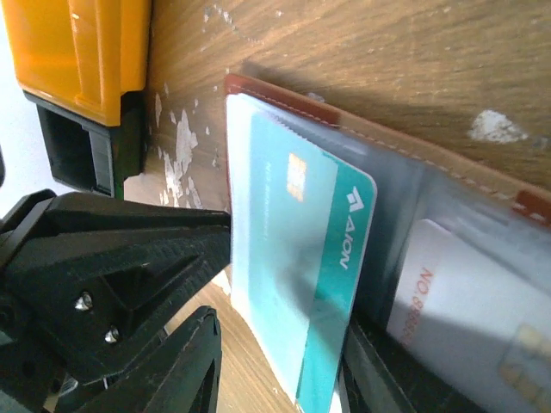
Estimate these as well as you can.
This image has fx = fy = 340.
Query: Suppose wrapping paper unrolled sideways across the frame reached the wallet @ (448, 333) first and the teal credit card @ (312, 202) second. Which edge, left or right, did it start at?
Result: right
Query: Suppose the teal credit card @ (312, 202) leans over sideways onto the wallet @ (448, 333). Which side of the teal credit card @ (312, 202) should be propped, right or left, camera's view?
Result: right
